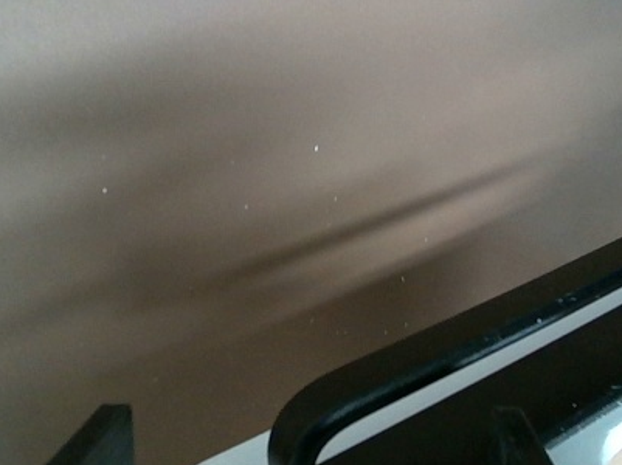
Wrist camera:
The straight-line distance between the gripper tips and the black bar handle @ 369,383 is 1 inch.
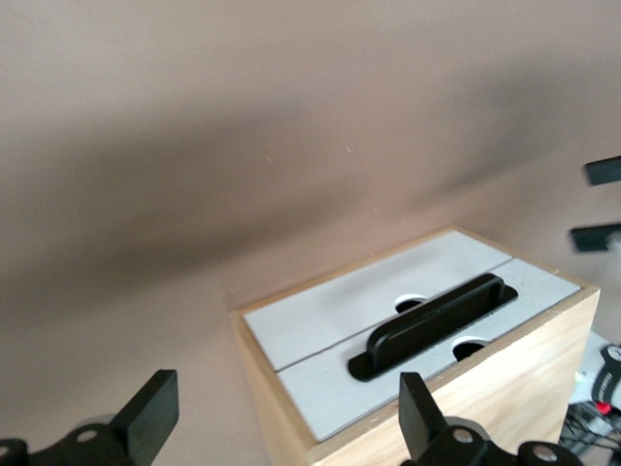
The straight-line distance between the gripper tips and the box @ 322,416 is 6 inches.
